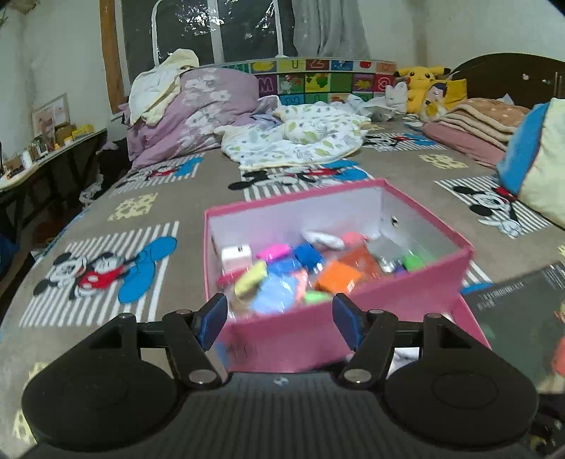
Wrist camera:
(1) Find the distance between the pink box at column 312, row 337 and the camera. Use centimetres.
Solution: 22.1 cm
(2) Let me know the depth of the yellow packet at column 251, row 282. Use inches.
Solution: 11.9 in
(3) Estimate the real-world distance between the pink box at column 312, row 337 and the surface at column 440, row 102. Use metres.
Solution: 1.591 m
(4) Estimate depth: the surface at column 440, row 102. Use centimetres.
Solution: 119.3 cm
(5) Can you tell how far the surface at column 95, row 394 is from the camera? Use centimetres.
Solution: 4.3 cm
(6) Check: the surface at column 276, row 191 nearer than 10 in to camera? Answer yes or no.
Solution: no
